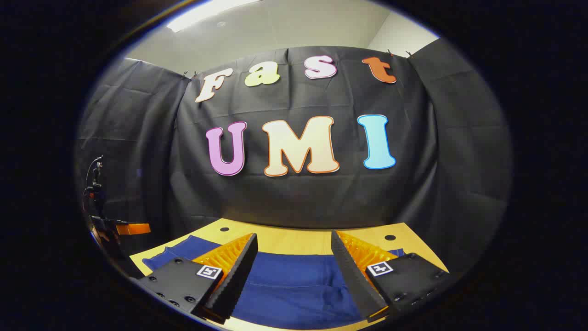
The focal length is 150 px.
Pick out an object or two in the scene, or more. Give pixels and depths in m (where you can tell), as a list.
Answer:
- dark blue denim jeans [294, 287]
- yellow wooden table [294, 240]: 0.585 m

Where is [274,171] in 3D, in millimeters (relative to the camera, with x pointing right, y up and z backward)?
(-98, -12, -724)

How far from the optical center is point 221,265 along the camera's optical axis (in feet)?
0.259

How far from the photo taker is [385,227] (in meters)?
0.583

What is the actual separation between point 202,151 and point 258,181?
416 millimetres

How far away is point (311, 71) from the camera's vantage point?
2.260 ft

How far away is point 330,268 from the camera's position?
0.362m

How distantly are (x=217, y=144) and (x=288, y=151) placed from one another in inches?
15.94

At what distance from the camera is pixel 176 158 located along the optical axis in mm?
745

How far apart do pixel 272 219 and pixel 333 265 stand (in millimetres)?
442

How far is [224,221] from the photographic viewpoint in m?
0.766

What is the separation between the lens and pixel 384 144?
614mm

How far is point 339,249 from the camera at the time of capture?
0.117m

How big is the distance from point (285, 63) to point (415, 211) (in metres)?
1.318

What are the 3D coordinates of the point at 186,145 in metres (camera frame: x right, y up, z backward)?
(-0.679, 0.168, -0.728)
